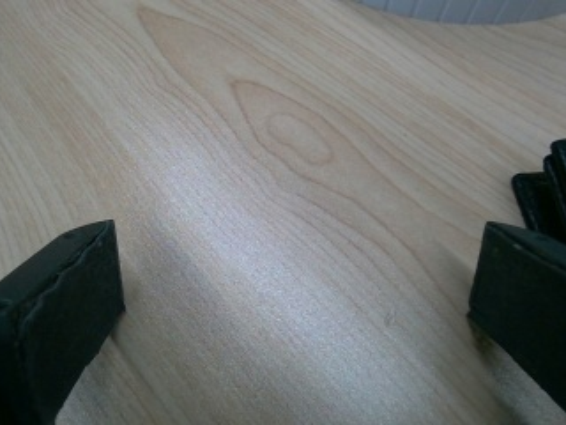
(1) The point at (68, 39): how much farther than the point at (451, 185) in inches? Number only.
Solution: 0.9
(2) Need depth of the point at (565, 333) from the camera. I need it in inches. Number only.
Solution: 2.6
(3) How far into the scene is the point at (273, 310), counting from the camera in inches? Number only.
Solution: 3.8
